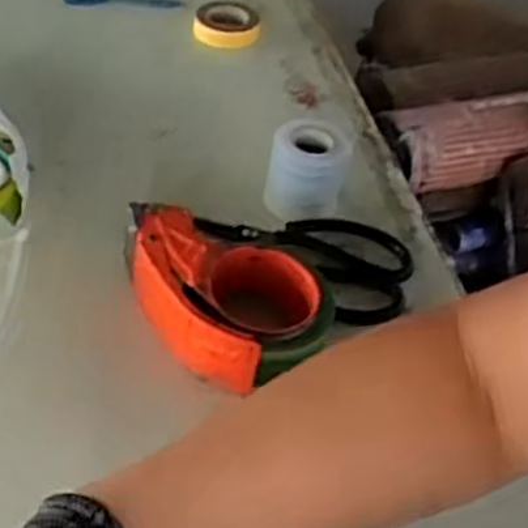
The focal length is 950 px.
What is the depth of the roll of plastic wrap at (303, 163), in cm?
77.6
